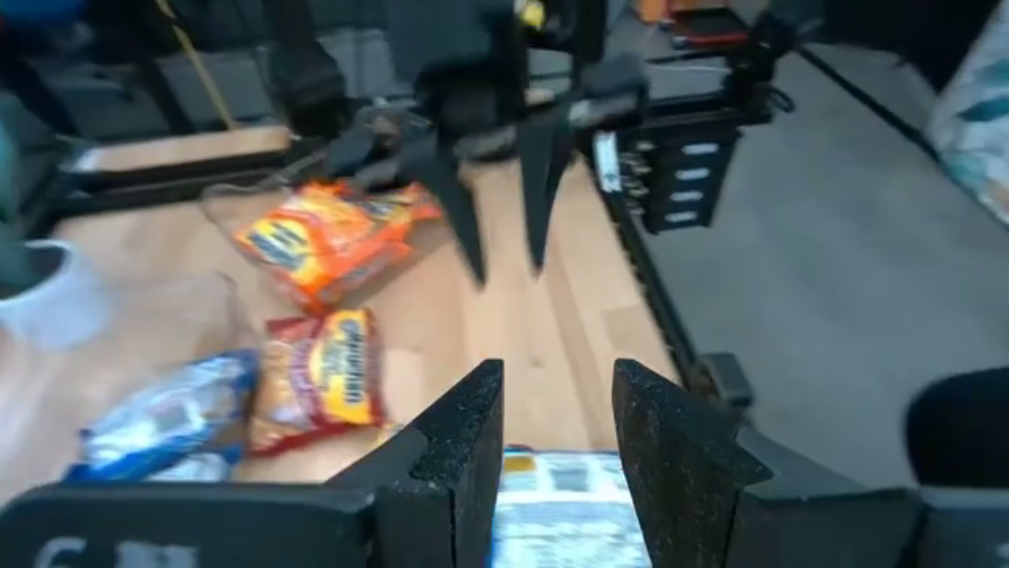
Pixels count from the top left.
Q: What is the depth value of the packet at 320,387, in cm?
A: The packet at 320,387 sits about 44.8 cm away.
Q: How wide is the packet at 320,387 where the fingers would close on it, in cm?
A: The packet at 320,387: about 10.5 cm.
